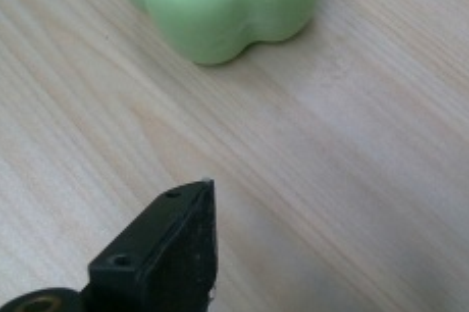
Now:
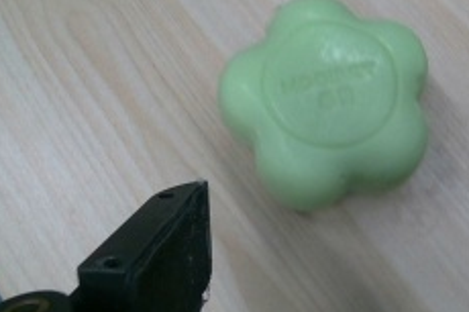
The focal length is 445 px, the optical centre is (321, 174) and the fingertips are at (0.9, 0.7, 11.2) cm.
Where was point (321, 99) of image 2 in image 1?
out of view
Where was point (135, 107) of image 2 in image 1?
[35, 3]
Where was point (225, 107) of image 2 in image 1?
out of view
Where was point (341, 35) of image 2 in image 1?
out of view
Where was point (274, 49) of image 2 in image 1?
out of view
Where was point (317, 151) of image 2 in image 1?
out of view
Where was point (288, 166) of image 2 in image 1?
out of view
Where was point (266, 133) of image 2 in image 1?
out of view
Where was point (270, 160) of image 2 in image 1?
out of view
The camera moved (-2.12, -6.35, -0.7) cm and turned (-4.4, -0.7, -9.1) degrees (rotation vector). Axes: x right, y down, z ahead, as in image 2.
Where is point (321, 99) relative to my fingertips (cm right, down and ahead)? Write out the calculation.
Match in image 1: out of view, so can't triangulate
Estimated depth ≈ 12.5 cm
Right of the camera = (x − centre x) × depth ÷ focal length = (321 − 321) × 12.5 ÷ 445 = 0.0 cm
Down from the camera = (y − centre y) × depth ÷ focal length = (99 − 174) × 12.5 ÷ 445 = -2.1 cm
Offset = (right, down, depth) − fingertips = (0.0, -2.1, 12.5) − (0.9, 0.7, 11.2) = (-0.9, -2.8, 1.3) cm
Between the fingers? no
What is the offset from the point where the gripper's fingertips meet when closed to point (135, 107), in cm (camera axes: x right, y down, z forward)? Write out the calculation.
Match in image 1: (35, 3)
Lens distortion: small
With the camera's turn undone = (35, 3) rotated by (4.4, 0.7, 9.1) degrees = (66, -81)
Disparity in y = -81 − 107 = -188 px
Pixels from centre = -81 − 174 = -255 px
Depth = (focal length × move down − pixels from centre × move ahead) ÷ disparity = (445 × (-6.35) − (-255) × (-0.7)) ÷ (-188) = (-2825.75 − 178.5) ÷ (-188) = -3004.25 ÷ (-188) = 16.0 cm
Right of the camera = (x − centre x) × depth ÷ focal length = (135 − 321) × 16.0 ÷ 445 = -6.7 cm
Down from the camera = (y − centre y) × depth ÷ focal length = (107 − 174) × 16.0 ÷ 445 = -2.4 cm
Offset = (right, down, depth) − fingertips = (-6.7, -2.4, 16.0) − (0.9, 0.7, 11.2) = (-7.6, -3.1, 4.8) cm
Between the fingers? no
